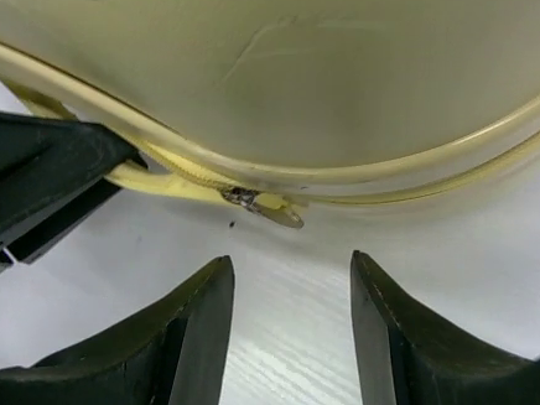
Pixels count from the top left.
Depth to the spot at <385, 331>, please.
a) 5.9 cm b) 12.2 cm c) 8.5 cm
c
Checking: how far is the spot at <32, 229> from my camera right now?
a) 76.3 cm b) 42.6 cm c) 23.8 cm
c
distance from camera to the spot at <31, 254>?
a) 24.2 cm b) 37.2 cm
a
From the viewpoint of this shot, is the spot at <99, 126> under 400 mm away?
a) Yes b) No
a
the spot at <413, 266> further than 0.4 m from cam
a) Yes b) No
b
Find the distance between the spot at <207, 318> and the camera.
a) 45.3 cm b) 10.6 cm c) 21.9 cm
b
